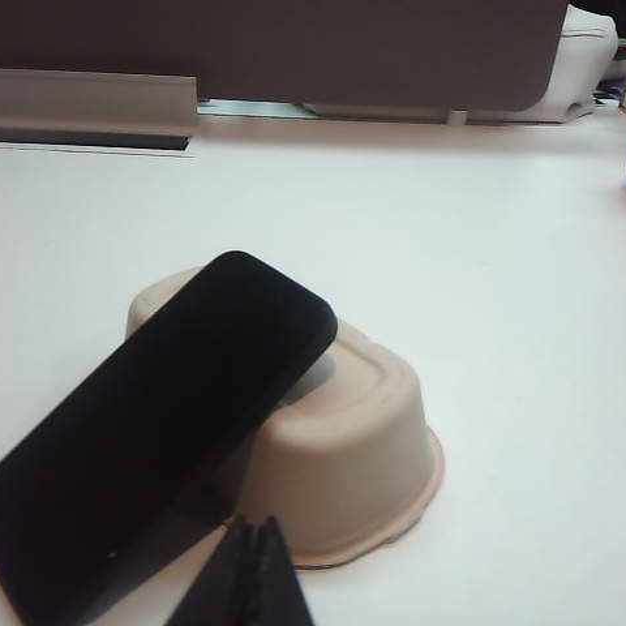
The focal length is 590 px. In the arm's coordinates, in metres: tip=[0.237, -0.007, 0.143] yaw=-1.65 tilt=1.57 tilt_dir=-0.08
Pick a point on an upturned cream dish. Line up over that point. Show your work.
Upturned cream dish: at (350, 457)
Spot straight below the gripper: below the image
Gap right in the image ≈ 0.026 m
Gap up in the image ≈ 0.105 m
Image right, in the arm's axes = (cos(yaw), sin(yaw)) = (cos(-1.65), sin(-1.65)) = (-0.079, -0.997)
Image up, in the arm's axes = (-sin(yaw), cos(yaw)) = (0.997, -0.079)
Move = gap right * image right + gap up * image up = 0.026 * (-0.079, -0.997) + 0.105 * (0.997, -0.079) = (0.103, -0.034) m
Target = tip + move = (0.237, -0.007) + (0.103, -0.034) = (0.340, -0.041) m
Length of the move = sqrt(0.103^2 + (-0.034)^2) = 0.108 m
Lined up before moving (within 0.02 m)? 0.108 >= 0.02, so no
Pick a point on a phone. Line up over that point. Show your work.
Phone: at (155, 437)
Spot straight below the gripper: below the image
Gap right in the image ≈ -0.052 m
Gap up in the image ≈ 0.110 m
Image right, in the arm's axes = (cos(yaw), sin(yaw)) = (cos(-1.65), sin(-1.65)) = (-0.079, -0.997)
Image up, in the arm's axes = (-sin(yaw), cos(yaw)) = (0.997, -0.079)
Move = gap right * image right + gap up * image up = -0.052 * (-0.079, -0.997) + 0.110 * (0.997, -0.079) = (0.114, 0.043) m
Target = tip + move = (0.237, -0.007) + (0.114, 0.043) = (0.351, 0.036) m
Length of the move = sqrt(0.114^2 + 0.043^2) = 0.122 m
Lined up before moving (within 0.02 m)? 0.122 >= 0.02, so no
